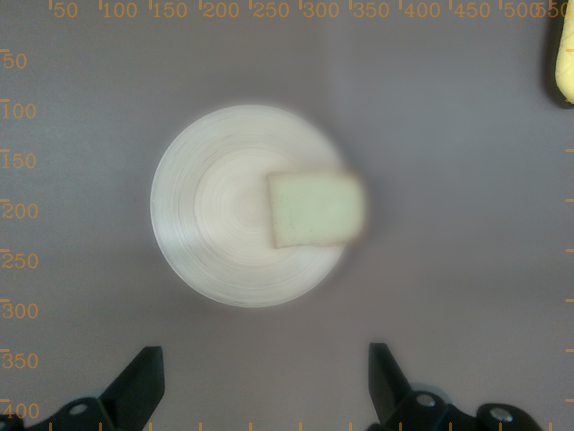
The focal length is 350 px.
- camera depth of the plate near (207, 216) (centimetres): 54.7
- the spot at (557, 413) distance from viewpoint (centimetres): 56.8
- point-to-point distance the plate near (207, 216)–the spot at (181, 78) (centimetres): 21.7
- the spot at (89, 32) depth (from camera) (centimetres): 53.0
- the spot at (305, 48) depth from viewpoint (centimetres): 52.2
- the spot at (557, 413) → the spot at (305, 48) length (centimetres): 71.2
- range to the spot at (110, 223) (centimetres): 56.4
